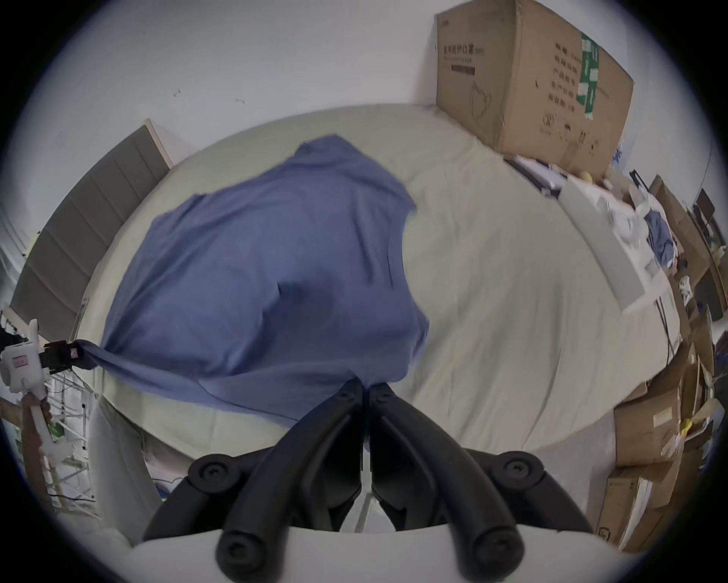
(1) I want to know how far the surface at 206,278 is from the surface at 313,243. Roughly is fine.
Solution: The distance is about 6 inches.
(2) Quick check: how far is the surface at 194,288 from the surface at 249,293? Roughly is fine.
Solution: Estimated: 4 inches.
(3) Work out which of the surface at 206,278 and the surface at 415,127 is closer to the camera.
Solution: The surface at 206,278 is in front.
(4) Say how far the surface at 426,259 is from the surface at 415,127. Roughly is fine.
Solution: approx 20 inches
(5) Work out how far the surface at 313,243 is from the camera's viewpoint. Roughly is fine.
Solution: The surface at 313,243 sits about 11 inches away.
